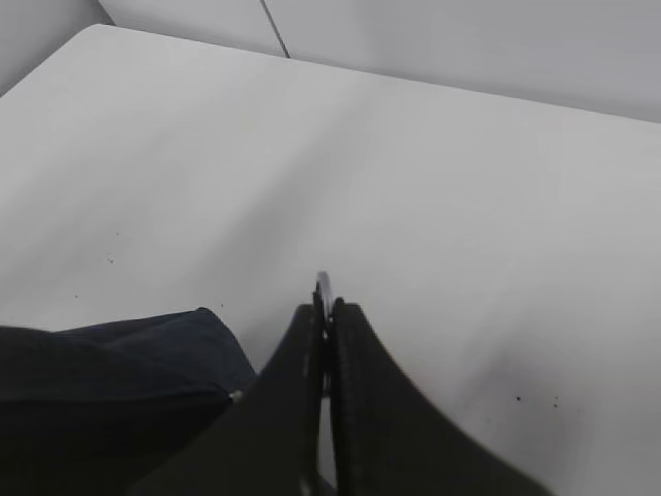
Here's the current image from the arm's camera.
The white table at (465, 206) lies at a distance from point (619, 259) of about 3.3 inches.
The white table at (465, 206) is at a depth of 11.7 inches.
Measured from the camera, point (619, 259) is 9.7 inches away.
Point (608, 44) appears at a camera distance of 11.1 inches.
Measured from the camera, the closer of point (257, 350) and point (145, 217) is point (257, 350).
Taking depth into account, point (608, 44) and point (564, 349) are 6.8 inches apart.
